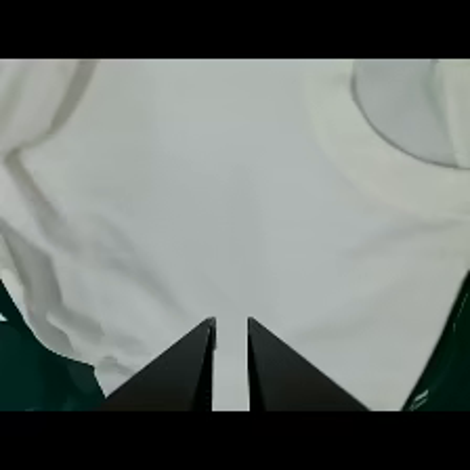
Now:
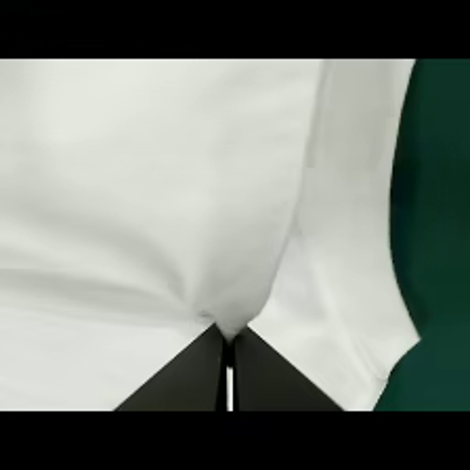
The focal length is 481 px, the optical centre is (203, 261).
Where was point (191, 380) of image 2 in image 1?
on the gripper
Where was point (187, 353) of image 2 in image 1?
on the gripper
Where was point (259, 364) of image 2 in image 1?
on the gripper
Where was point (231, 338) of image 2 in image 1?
on the gripper
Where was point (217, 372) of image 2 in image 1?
on the gripper
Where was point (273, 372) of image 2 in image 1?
on the gripper
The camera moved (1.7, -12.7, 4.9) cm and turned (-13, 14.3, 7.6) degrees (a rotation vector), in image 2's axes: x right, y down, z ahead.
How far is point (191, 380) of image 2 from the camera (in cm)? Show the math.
Same point in image 1: it moves with the camera, so can't triangulate
Estimated depth: about 11.7 cm
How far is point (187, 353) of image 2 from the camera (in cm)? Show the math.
Same point in image 1: it moves with the camera, so can't triangulate
Estimated depth: about 13.4 cm
